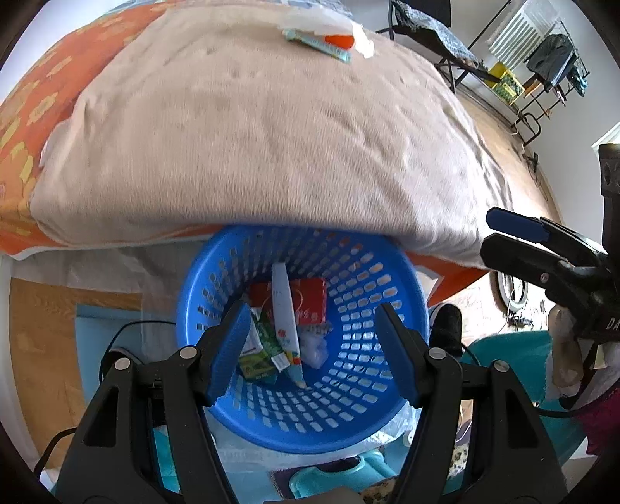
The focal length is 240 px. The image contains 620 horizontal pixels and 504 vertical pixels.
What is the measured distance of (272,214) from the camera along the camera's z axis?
16.8 cm

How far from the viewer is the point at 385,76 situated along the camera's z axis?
294mm

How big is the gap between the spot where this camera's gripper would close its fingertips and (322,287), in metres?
0.254

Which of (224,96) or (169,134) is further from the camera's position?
(224,96)

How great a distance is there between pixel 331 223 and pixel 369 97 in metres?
0.183

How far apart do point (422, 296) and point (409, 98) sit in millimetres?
287

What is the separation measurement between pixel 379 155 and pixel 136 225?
22.5 cm

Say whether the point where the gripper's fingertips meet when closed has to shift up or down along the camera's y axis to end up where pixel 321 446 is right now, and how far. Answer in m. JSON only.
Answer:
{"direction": "down", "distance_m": 0.143}

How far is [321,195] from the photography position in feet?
0.591

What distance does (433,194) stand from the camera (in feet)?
0.745

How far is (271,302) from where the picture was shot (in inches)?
14.29

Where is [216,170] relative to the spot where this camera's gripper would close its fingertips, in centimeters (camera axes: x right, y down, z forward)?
(-6.8, -8.8, 2.7)

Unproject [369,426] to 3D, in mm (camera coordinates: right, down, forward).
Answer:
(57, 176, 176)

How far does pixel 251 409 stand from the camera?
7.93 inches

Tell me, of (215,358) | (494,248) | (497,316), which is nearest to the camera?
(215,358)

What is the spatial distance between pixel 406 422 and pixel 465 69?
150.6 centimetres

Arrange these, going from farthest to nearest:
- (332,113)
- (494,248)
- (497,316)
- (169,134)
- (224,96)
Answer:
1. (497,316)
2. (332,113)
3. (224,96)
4. (169,134)
5. (494,248)

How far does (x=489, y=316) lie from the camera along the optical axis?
64.2cm

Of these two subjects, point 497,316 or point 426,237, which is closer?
point 426,237

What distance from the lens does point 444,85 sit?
1.335 feet

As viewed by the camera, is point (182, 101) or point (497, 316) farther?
point (497, 316)

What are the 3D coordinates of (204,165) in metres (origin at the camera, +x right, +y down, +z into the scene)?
(-0.078, -0.057, 0.155)

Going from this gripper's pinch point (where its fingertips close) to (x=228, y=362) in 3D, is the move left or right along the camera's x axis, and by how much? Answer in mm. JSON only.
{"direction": "left", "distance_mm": 32}

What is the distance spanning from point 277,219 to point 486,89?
2.735m

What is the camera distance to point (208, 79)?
180mm

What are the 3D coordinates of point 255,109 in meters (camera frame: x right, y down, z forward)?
(-0.050, -0.121, 0.186)

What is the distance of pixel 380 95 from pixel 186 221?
272 mm
